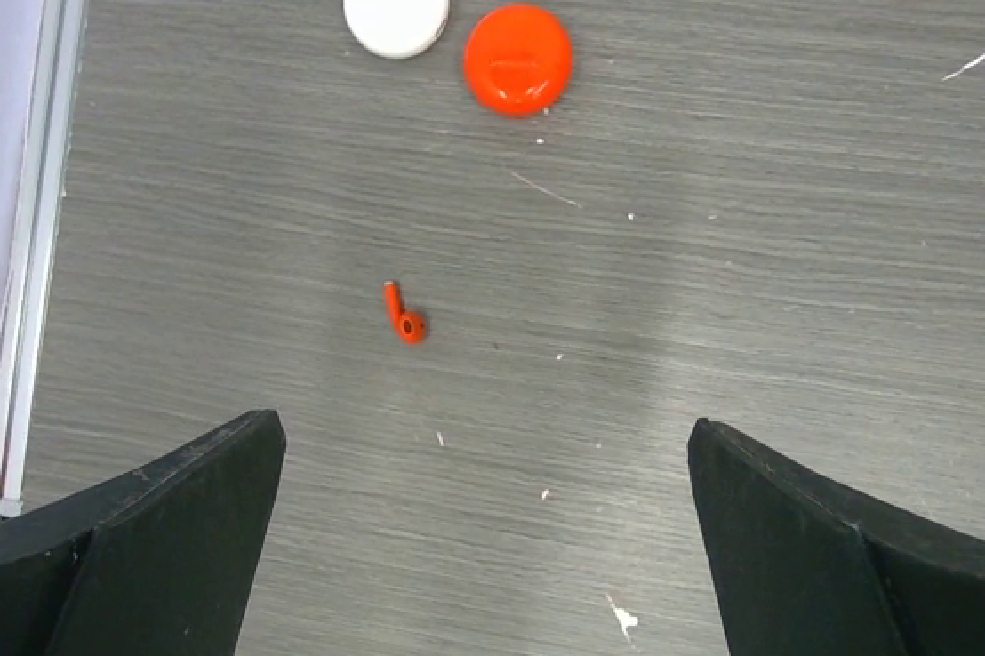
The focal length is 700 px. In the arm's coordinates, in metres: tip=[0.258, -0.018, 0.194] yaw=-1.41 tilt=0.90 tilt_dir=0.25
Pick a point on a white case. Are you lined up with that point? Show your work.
White case: at (399, 4)
Spot straight below the gripper: (530, 392)
Gap right in the image ≈ -0.059 m
Gap up in the image ≈ 0.177 m
Image right, in the arm's axes = (cos(yaw), sin(yaw)) = (cos(-1.41), sin(-1.41)) = (0.160, -0.987)
Image up, in the arm's axes = (-sin(yaw), cos(yaw)) = (0.987, 0.160)
Move = gap right × image right + gap up × image up = -0.059 × (0.160, -0.987) + 0.177 × (0.987, 0.160) = (0.165, 0.087) m
Target = tip + move = (0.258, -0.018) + (0.165, 0.087) = (0.423, 0.069) m
Distance to move = √(0.165² + 0.087²) = 0.187 m
Lined up (within 0.02 m)? 0.187 ≥ 0.02, so no
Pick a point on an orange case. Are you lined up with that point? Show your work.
Orange case: at (514, 56)
Spot straight below the gripper: (530, 392)
Gap right in the image ≈ -0.006 m
Gap up in the image ≈ 0.149 m
Image right, in the arm's axes = (cos(yaw), sin(yaw)) = (cos(-1.41), sin(-1.41)) = (0.160, -0.987)
Image up, in the arm's axes = (-sin(yaw), cos(yaw)) = (0.987, 0.160)
Move = gap right × image right + gap up × image up = -0.006 × (0.160, -0.987) + 0.149 × (0.987, 0.160) = (0.146, 0.030) m
Target = tip + move = (0.258, -0.018) + (0.146, 0.030) = (0.404, 0.012) m
Distance to move = √(0.146² + 0.030²) = 0.149 m
Lined up (within 0.02 m)? 0.149 ≥ 0.02, so no
